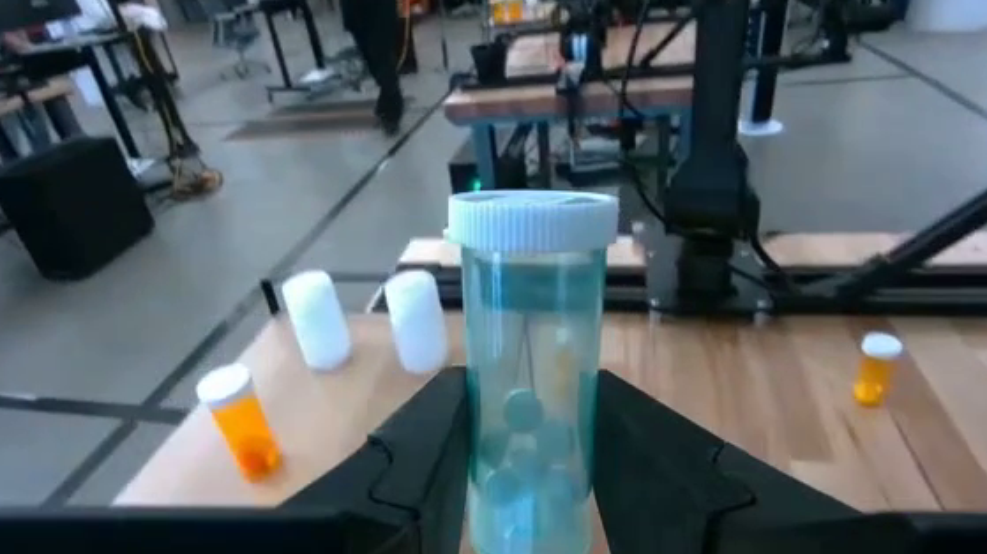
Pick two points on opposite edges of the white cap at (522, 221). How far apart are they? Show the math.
Actual size ≈ 2.6 cm
Edges: (449, 221), (617, 221)
Size in pixels = 617 - 449 = 168 px
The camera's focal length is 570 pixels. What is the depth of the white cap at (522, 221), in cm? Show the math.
Distance = focal length × actual size / size in pixels = 570 × 2.6 / 168 = 8.8 cm
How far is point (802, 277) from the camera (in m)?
0.615
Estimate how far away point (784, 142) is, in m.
3.146
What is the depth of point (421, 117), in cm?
448.8
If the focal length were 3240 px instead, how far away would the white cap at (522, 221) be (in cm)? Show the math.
Distance = focal length × actual size / size in pixels = 3240 × 2.6 / 168 = 50.1 cm
